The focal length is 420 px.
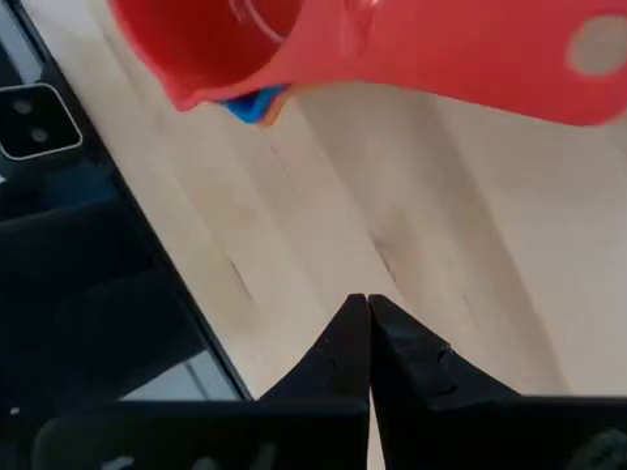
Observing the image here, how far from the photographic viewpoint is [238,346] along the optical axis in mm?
270

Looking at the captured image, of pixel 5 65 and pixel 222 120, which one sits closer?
pixel 222 120

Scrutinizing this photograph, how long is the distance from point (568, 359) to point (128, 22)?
0.582 feet

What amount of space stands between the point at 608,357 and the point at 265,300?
0.159 metres

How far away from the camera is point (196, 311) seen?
0.935ft

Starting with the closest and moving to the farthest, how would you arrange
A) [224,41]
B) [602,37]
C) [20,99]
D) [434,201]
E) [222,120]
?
[602,37] < [224,41] < [434,201] < [222,120] < [20,99]

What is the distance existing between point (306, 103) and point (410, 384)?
0.132 meters

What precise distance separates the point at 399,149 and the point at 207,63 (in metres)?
0.072

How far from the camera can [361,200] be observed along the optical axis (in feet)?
0.569

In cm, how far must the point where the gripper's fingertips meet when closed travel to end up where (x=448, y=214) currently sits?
6.2

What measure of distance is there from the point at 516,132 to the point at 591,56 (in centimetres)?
2.7

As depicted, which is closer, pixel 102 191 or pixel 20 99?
pixel 20 99

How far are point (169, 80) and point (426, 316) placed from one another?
12.9 centimetres

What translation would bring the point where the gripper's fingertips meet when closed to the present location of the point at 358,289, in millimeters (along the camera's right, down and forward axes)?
(6, 5, 84)

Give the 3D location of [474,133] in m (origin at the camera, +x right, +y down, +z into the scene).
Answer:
(0.053, -0.033, 0.137)

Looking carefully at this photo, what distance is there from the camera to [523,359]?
156 mm

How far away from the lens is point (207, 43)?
131 millimetres

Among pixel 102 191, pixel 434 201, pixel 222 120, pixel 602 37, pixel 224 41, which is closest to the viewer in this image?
pixel 602 37

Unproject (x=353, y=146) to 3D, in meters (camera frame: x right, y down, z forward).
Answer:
(0.016, -0.034, 0.166)

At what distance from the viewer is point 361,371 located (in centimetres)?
6.6

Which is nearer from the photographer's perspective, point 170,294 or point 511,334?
point 511,334

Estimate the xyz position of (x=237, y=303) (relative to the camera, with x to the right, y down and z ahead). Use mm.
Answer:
(-45, 41, 254)

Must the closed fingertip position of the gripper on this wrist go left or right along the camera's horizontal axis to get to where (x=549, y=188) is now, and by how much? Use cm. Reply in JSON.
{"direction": "right", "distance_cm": 5.9}

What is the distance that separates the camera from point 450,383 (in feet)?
0.203

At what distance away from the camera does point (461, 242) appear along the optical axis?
0.154 meters

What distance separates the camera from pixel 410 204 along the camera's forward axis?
161mm

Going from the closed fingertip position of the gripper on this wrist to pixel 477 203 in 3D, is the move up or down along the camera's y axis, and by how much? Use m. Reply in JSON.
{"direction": "up", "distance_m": 0.030}
